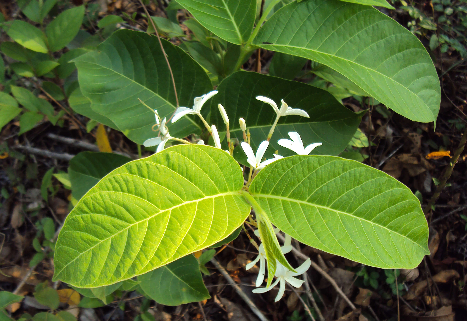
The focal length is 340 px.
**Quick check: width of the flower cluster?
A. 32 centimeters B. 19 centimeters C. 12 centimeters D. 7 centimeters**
C

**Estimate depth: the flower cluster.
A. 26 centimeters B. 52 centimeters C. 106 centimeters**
A

